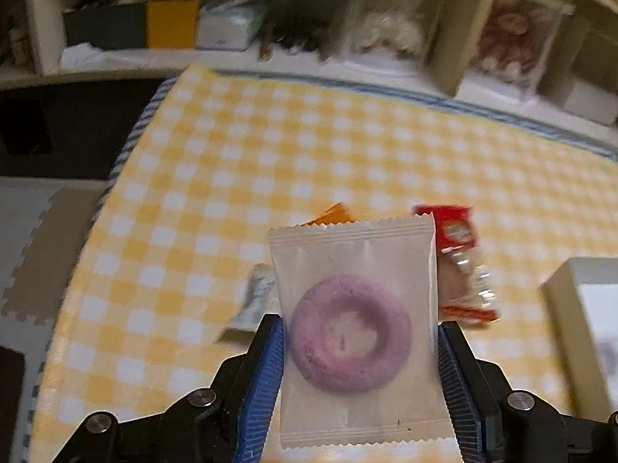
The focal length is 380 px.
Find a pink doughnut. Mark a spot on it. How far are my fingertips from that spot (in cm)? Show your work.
Where the fingertips would meet: pixel (354, 324), depth ≈ 13.1 cm
Pink doughnut: pixel (330, 369), depth ≈ 10.9 cm
Forward = object depth − fingertip depth = 10.9 − 13.1 = -2.2 cm
Right of the fingertips ≈ -0.7 cm
Down from the fingertips ≈ 0.9 cm
Total distance = √(forward² + right² + down²) = √((-2.2)² + (-0.7)² + 0.9²) = 2.5 cm
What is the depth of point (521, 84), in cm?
57.4
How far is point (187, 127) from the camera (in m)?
0.352
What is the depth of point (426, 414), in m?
0.105
